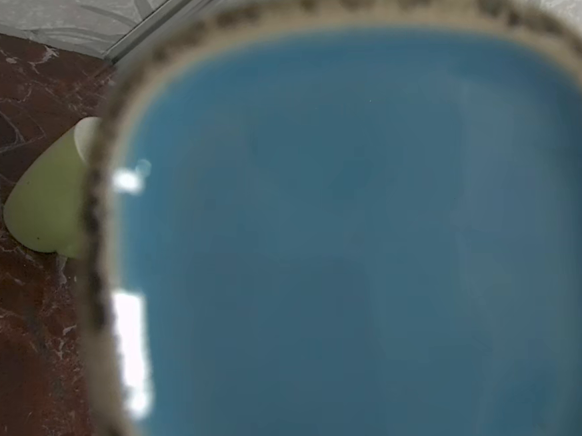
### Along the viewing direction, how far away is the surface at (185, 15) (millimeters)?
705 millimeters.

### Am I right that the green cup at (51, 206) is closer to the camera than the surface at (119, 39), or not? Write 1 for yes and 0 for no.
1

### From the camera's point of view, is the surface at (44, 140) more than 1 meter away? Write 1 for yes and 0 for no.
0

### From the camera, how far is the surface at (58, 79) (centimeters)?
60.1 centimeters.

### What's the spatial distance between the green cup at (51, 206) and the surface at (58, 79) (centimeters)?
24.8 centimeters.

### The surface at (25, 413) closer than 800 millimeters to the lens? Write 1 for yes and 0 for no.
1

